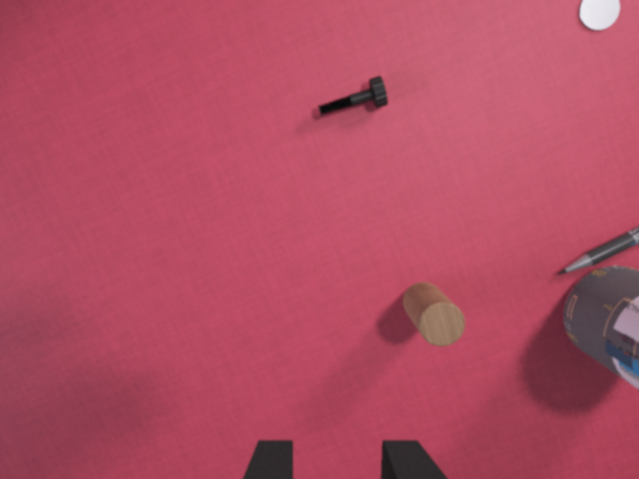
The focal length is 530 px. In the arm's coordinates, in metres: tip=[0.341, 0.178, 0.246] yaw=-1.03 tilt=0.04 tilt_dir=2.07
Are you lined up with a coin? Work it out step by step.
Coin: at (598, 13)
Where the gripper would land: (318, 234)
Gap right in the picture ≈ 0.176 m
Gap up in the picture ≈ 0.144 m
Picture right, in the arm's axes = (cos(yaw), sin(yaw)) = (cos(-1.03), sin(-1.03)) = (0.515, -0.857)
Picture up, in the arm's axes = (-sin(yaw), cos(yaw)) = (0.857, 0.515)
Move = gap right · picture right + gap up · picture up = 0.176 · (0.515, -0.857) + 0.144 · (0.857, 0.515) = (0.214, -0.077) m
New position = tip + move = (0.341, 0.178) + (0.214, -0.077) = (0.555, 0.101) m
Length of the move = √(0.214² + (-0.077)²) = 0.227 m
Lined up (within 0.02 m)? 0.227 ≥ 0.02, so no
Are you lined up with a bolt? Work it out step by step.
Bolt: at (360, 97)
Where the gripper would land: (318, 234)
Gap right in the picture ≈ 0.026 m
Gap up in the picture ≈ 0.090 m
Picture right, in the arm's axes = (cos(yaw), sin(yaw)) = (cos(-1.03), sin(-1.03)) = (0.515, -0.857)
Picture up, in the arm's axes = (-sin(yaw), cos(yaw)) = (0.857, 0.515)
Move = gap right · picture right + gap up · picture up = 0.026 · (0.515, -0.857) + 0.090 · (0.857, 0.515) = (0.091, 0.024) m
New position = tip + move = (0.341, 0.178) + (0.091, 0.024) = (0.432, 0.202) m
Length of the move = √(0.091² + 0.024²) = 0.094 m
Lined up (within 0.02 m)? 0.094 ≥ 0.02, so no
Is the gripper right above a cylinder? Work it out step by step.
Cylinder: at (434, 314)
Where the gripper would land: (318, 234)
Gap right in the picture ≈ 0.068 m
Gap up in the picture ≈ -0.040 m
Picture right, in the arm's axes = (cos(yaw), sin(yaw)) = (cos(-1.03), sin(-1.03)) = (0.515, -0.857)
Picture up, in the arm's axes = (-sin(yaw), cos(yaw)) = (0.857, 0.515)
Move = gap right · picture right + gap up · picture up = 0.068 · (0.515, -0.857) + (-0.040) · (0.857, 0.515) = (0.001, -0.079) m
New position = tip + move = (0.341, 0.178) + (0.001, -0.079) = (0.342, 0.099) m
Length of the move = √(0.001² + (-0.079)²) = 0.079 m
Lined up (within 0.02 m)? 0.079 ≥ 0.02, so no
